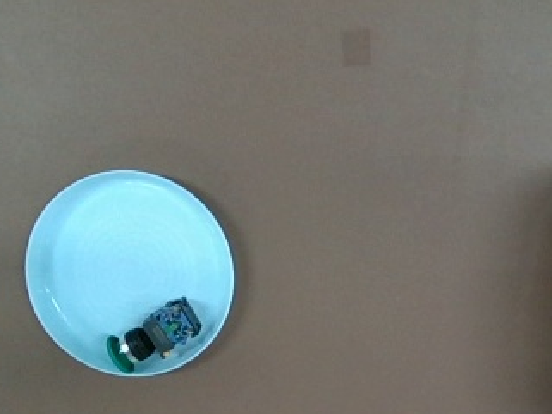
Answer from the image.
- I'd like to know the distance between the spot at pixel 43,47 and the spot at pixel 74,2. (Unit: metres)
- ~0.046 m.
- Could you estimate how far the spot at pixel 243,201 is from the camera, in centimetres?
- ~59.6 cm.
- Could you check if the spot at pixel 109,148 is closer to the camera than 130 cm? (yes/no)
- Yes.
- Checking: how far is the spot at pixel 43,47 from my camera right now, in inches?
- ~23.6 in.
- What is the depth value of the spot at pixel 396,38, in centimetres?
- ~57.5 cm.
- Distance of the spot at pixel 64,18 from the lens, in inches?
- ~23.4 in.
